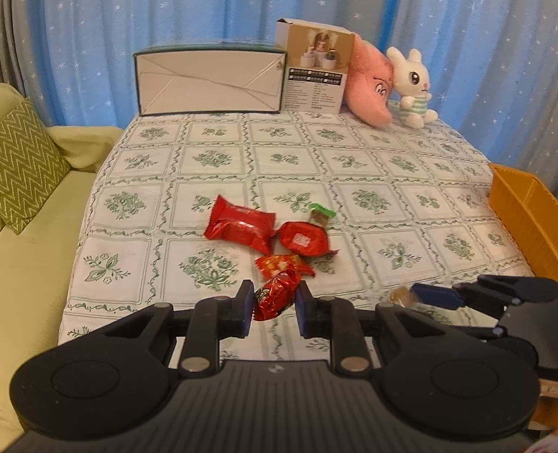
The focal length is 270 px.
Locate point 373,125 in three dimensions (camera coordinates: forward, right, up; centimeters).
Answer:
(50.7, 19.4, 20.5)

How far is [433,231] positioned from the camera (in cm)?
31.5

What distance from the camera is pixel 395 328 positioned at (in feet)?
0.250

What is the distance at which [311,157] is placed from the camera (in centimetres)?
39.2

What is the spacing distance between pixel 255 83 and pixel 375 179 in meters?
0.275

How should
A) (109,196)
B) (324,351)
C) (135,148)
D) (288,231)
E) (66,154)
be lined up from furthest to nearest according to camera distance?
(66,154)
(135,148)
(109,196)
(288,231)
(324,351)

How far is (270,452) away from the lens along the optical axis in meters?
0.036

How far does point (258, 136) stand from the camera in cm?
42.1

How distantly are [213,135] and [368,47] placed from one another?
0.397 metres

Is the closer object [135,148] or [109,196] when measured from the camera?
[109,196]

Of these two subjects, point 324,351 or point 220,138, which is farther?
point 220,138

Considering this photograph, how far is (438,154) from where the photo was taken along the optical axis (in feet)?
1.557

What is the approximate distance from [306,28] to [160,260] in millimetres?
456

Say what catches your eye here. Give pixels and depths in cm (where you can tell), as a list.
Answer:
- orange plastic bin (527, 216)
- white bunny plush (412, 89): 49.2 cm
- pink plush toy (368, 96): 49.6 cm
- white label (304, 239): 24.6 cm
- crinkly foil wrapper (275, 295): 13.7 cm
- tan printed carton (315, 81): 48.2 cm

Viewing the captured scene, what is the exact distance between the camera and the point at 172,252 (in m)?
0.248

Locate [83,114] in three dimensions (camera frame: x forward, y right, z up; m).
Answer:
(0.839, -0.803, 0.455)

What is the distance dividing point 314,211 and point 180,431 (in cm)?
26.8

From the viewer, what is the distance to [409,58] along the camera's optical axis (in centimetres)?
51.0
